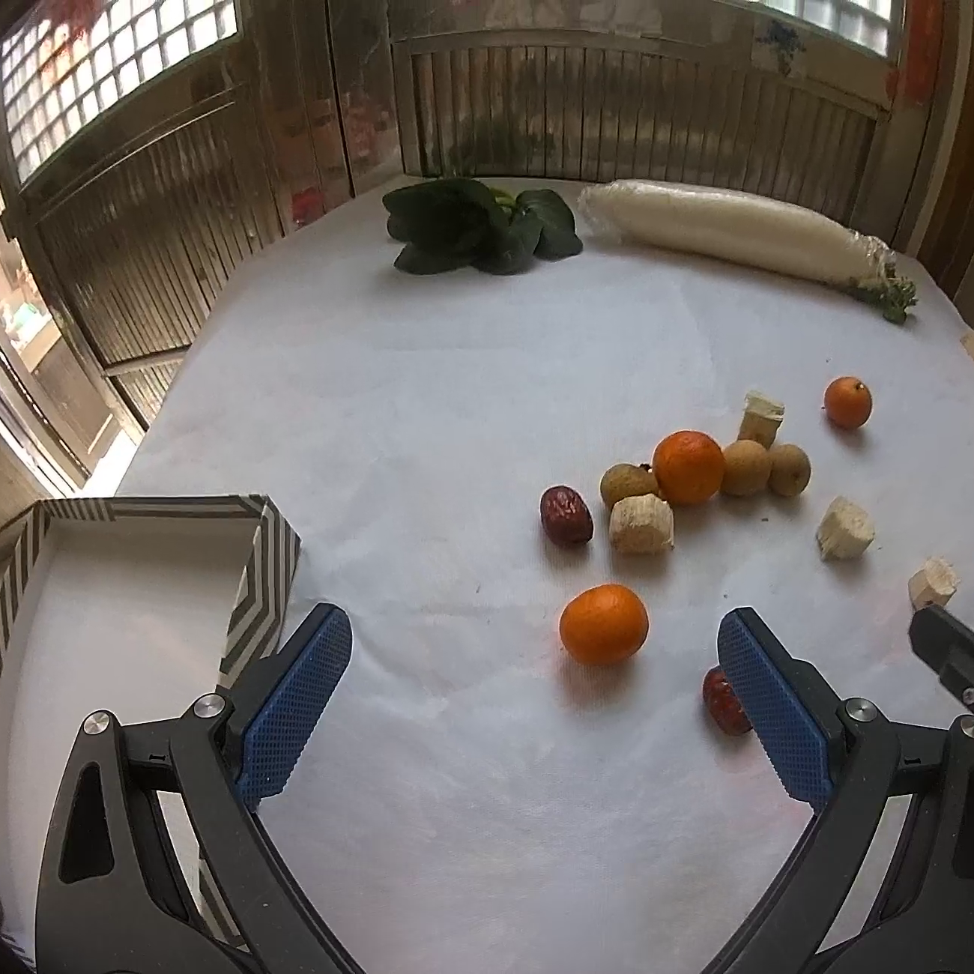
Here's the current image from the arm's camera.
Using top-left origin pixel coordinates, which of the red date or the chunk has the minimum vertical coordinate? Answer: The chunk
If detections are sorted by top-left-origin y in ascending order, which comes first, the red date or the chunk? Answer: The chunk
